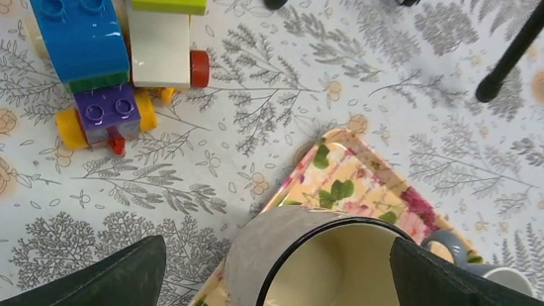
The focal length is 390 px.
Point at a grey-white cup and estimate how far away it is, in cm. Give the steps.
Pixel: (505, 276)
Edges: (430, 235), (533, 292)
Apparent span = sqrt((533 - 430)**2 + (292 - 235)**2) = 118 px
Actual span ~ 8.4 cm
Depth = focal length * actual span / apparent span = 390 * 8.4 / 118 = 27.8 cm
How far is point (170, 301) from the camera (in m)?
0.293
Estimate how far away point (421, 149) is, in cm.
36.7
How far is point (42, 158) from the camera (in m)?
0.269
